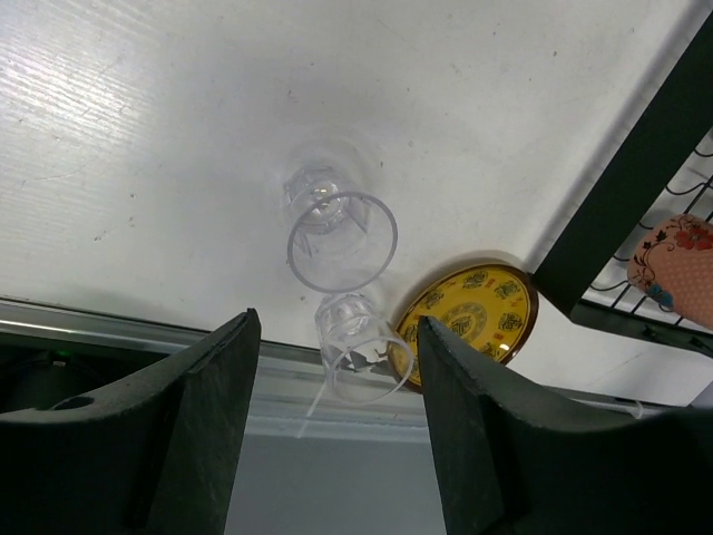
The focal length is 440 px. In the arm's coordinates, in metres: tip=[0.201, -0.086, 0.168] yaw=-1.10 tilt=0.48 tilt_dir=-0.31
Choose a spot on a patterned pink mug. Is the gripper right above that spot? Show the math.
Patterned pink mug: pixel (672, 261)
Going straight down, the gripper lands at: (262, 174)
Error right in the image ≈ 0.330 m
Error up in the image ≈ -0.093 m
Image right, in the arm's axes = (cos(yaw), sin(yaw)) = (cos(-1.10), sin(-1.10)) = (0.454, -0.891)
Image up, in the arm's axes = (-sin(yaw), cos(yaw)) = (0.891, 0.454)
Move = error right × image right + error up × image up = 0.330 × (0.454, -0.891) + (-0.093) × (0.891, 0.454) = (0.067, -0.336) m
Goal = tip + move = (0.201, -0.086) + (0.067, -0.336) = (0.268, -0.422) m
Distance to move = √(0.067² + (-0.336)²) = 0.343 m
Lined up (within 0.02 m)? 0.343 ≥ 0.02, so no
